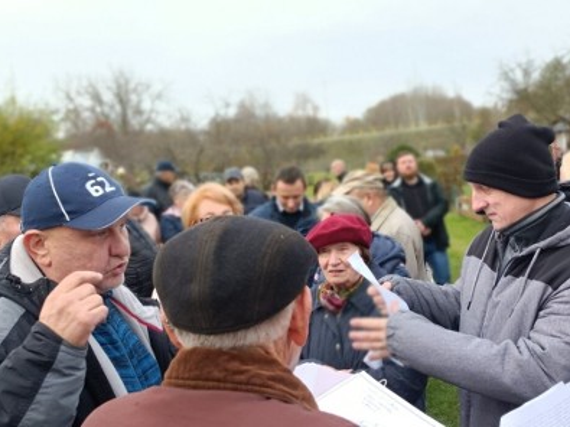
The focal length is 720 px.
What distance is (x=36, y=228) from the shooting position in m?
2.29

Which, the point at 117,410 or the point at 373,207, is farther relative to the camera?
the point at 373,207

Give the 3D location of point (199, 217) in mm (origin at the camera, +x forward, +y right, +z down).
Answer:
(5558, -642, 27)

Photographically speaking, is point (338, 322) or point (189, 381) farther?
point (338, 322)

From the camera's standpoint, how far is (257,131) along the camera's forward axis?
1153 inches

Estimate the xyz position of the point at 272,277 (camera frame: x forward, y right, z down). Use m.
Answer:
(1.47, -0.03, 0.13)

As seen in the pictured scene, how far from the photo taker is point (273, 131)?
96.8 ft

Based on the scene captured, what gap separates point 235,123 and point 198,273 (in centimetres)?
2924

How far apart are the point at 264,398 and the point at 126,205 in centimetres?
115

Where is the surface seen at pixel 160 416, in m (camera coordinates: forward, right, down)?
(1.40, -0.23, 0.39)

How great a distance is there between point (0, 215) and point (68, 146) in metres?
33.0

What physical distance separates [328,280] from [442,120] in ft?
135

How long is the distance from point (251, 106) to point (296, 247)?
3227 centimetres

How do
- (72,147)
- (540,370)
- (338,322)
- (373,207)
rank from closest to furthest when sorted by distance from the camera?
(540,370), (338,322), (373,207), (72,147)

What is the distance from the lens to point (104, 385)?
223cm

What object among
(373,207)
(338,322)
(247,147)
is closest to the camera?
(338,322)

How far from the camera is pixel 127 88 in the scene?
130ft

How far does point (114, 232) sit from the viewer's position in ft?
7.99

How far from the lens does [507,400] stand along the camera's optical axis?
2.28 metres

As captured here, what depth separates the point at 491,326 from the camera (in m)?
2.45

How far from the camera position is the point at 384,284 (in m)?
2.86

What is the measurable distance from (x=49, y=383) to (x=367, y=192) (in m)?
4.46

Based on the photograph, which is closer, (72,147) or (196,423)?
(196,423)
